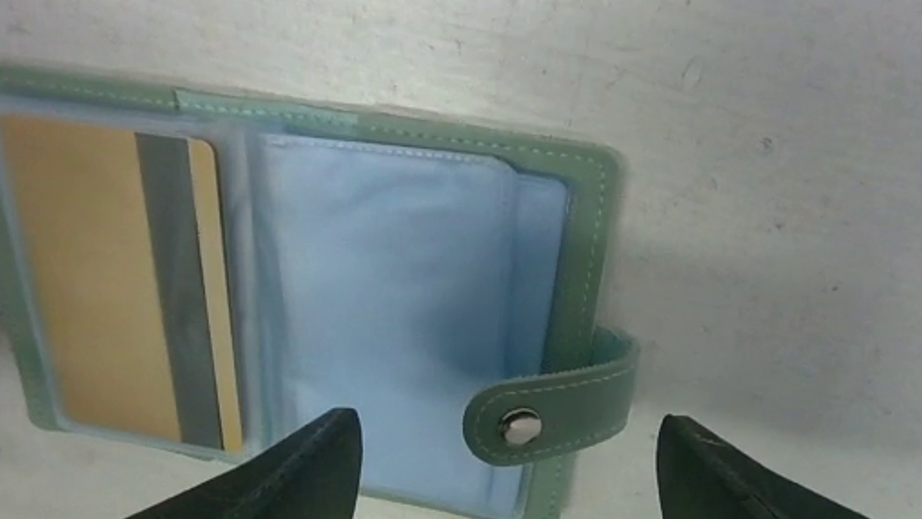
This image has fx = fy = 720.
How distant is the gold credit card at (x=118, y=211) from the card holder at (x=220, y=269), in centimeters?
2.7
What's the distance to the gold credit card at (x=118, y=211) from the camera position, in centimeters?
17.4
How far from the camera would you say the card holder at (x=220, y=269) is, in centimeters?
18.1
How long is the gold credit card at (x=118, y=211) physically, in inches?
3.3
